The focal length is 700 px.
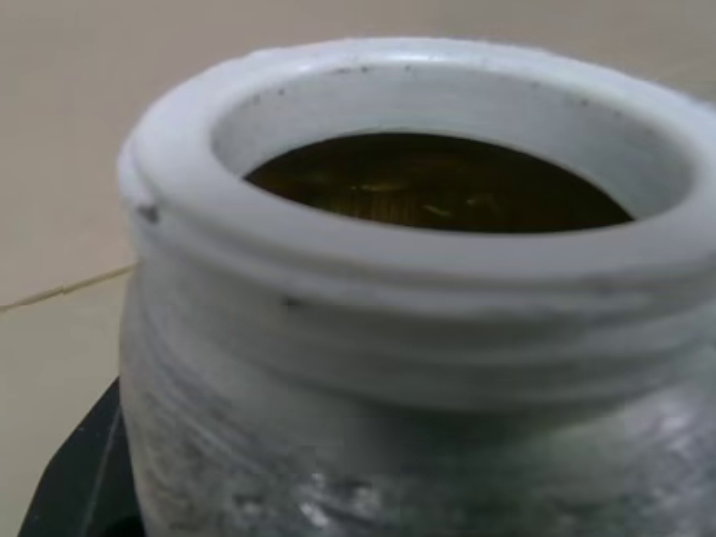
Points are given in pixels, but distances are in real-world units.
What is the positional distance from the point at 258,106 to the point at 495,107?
0.079ft

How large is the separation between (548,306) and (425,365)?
15 mm

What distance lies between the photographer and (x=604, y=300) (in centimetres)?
7.7

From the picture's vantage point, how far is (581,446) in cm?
6.5

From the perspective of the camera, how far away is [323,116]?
69 millimetres

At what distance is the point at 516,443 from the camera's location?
0.066m

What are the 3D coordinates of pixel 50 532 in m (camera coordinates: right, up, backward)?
(-0.027, -0.023, -0.058)

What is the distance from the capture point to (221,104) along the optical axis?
2.59 inches

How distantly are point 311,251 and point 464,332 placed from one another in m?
0.019

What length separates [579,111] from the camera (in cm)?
7.2

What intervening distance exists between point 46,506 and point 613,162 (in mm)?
63

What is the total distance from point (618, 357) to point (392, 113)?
36mm

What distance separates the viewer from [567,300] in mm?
76

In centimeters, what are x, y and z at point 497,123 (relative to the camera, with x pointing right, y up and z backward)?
(1.4, 1.4, -7.1)

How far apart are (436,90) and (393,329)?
0.026 meters

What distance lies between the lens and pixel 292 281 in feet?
0.239

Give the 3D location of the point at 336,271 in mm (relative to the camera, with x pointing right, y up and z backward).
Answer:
(-3, 0, -77)

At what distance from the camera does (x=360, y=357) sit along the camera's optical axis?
73mm
